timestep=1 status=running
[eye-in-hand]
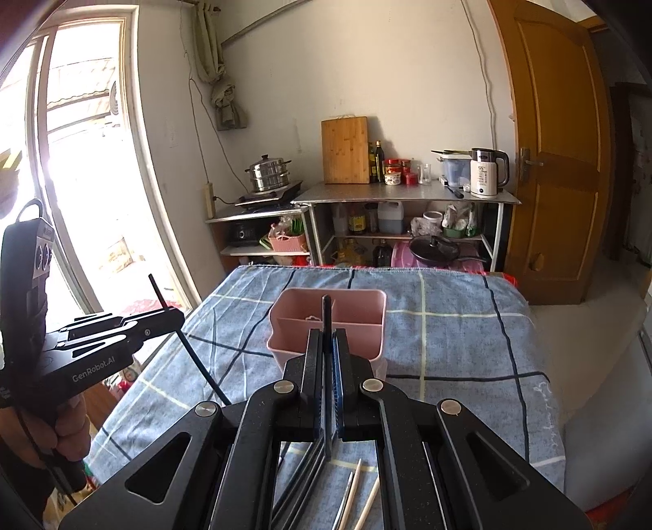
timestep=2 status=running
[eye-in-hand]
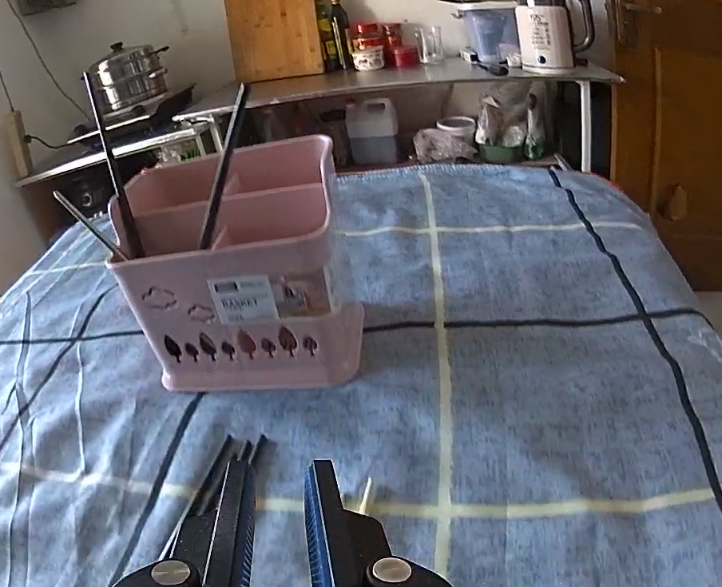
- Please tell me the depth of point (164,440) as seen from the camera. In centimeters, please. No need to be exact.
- 30 centimeters
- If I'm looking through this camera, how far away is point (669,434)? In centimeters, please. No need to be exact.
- 24 centimeters
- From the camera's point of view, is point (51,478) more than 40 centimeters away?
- Nope
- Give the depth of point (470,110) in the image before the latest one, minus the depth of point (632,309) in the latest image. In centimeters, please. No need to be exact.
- 76 centimeters
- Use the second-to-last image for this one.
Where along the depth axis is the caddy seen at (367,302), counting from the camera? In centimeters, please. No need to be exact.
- 34 centimeters
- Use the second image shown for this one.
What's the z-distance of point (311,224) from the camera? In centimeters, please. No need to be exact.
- 31 centimeters
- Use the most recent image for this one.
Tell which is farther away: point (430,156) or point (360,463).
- Point (430,156)
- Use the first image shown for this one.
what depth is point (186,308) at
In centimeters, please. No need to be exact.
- 162 centimeters
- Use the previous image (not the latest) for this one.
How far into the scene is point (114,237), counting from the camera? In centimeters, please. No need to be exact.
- 296 centimeters
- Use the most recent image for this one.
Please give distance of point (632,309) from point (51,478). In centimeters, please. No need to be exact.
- 45 centimeters
